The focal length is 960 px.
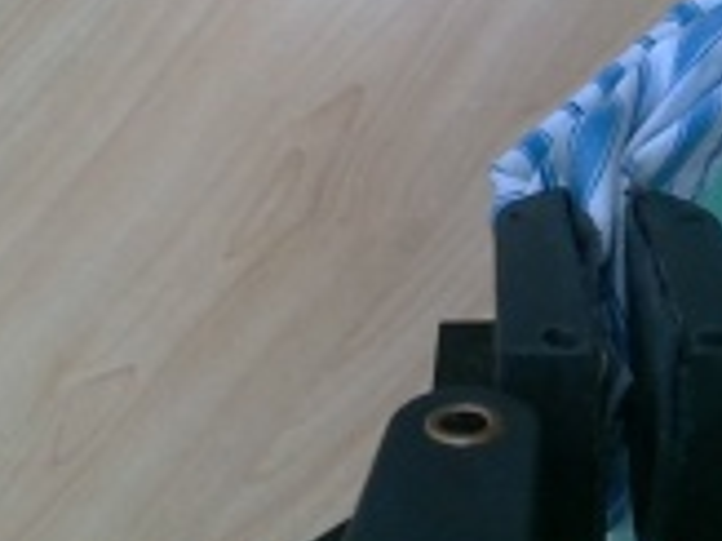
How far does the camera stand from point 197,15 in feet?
1.011

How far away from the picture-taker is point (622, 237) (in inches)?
3.72

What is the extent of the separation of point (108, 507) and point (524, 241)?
0.190 metres

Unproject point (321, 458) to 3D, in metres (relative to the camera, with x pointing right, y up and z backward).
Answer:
(-0.008, -0.045, -0.236)

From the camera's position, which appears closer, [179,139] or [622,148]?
[622,148]

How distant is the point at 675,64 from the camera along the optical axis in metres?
0.094

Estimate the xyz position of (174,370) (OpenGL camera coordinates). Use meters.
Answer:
(-0.047, -0.026, -0.261)

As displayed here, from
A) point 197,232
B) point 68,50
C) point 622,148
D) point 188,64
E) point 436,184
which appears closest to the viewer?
point 622,148

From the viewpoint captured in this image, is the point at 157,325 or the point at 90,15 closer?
the point at 157,325

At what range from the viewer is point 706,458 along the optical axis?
0.240 feet

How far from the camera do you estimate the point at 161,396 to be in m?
0.260

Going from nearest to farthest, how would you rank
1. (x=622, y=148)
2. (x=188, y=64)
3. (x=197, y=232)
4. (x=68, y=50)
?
(x=622, y=148), (x=197, y=232), (x=188, y=64), (x=68, y=50)

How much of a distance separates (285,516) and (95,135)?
136 millimetres

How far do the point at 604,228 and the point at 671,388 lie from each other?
0.080 ft

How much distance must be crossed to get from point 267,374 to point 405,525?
19.0 cm

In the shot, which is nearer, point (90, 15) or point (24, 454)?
point (24, 454)

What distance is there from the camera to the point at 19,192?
12.03 inches

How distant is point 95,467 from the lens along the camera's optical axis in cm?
25.9

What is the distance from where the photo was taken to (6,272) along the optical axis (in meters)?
0.296

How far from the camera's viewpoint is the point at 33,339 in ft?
0.926

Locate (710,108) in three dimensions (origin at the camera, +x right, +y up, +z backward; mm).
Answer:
(35, 16, -92)

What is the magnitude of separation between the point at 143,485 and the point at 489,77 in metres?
0.138

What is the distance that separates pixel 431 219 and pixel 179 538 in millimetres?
99
